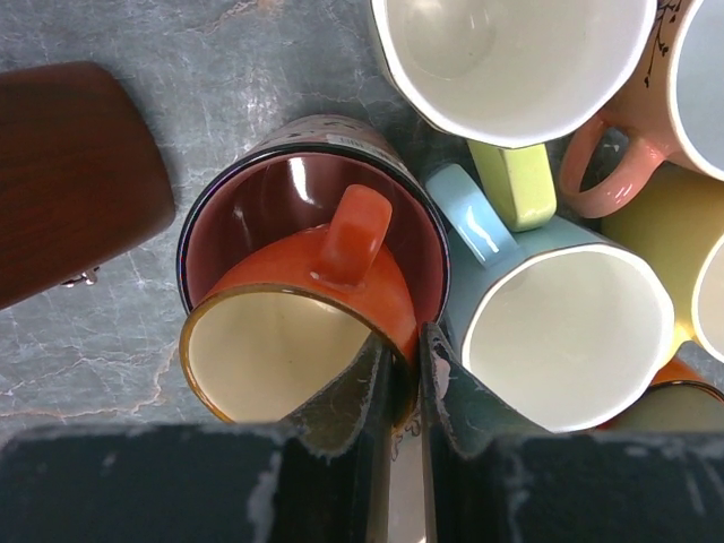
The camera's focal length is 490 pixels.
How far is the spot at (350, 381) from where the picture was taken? Approximately 9.9 cm.
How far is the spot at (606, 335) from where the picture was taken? Approximately 20.1 cm.
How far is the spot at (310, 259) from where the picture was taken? Approximately 12.8 cm.
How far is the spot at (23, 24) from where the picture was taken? Approximately 23.6 cm.
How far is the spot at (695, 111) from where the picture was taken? Approximately 21.1 cm.
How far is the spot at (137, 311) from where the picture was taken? Approximately 29.0 cm.
